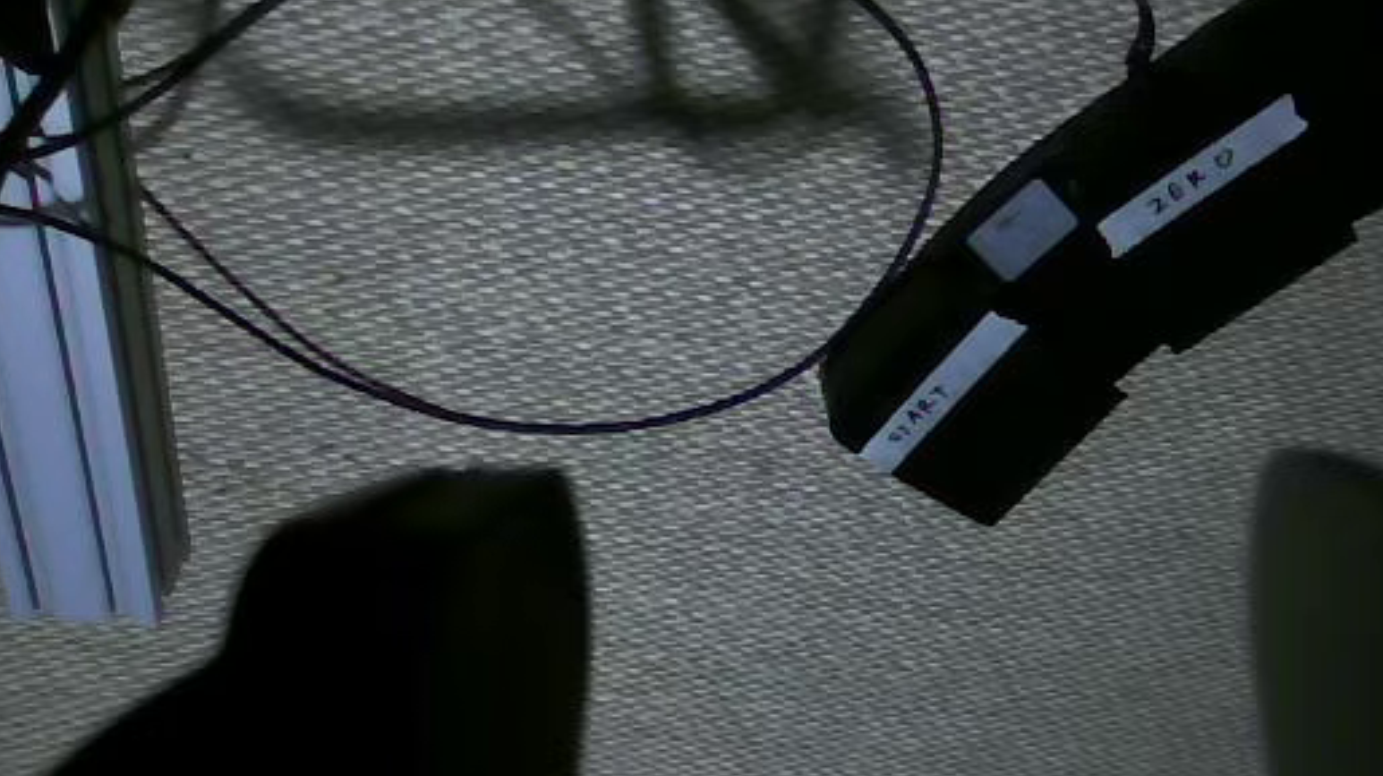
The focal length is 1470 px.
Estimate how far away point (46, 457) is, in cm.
66.8
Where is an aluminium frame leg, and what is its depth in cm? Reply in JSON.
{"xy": [46, 350], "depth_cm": 64.3}
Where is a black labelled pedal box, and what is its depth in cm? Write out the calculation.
Location: (1244, 189)
Endpoints: (1159, 53), (1299, 276)
Apparent size = √((1299 − 1159)² + (276 − 53)²) = 263 px
Real size ≈ 12.7 cm
Depth = focal length × real size ÷ apparent size = 1470 × 12.7 ÷ 263 = 71.0 cm
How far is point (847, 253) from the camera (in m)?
0.764
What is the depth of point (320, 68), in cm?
66.5
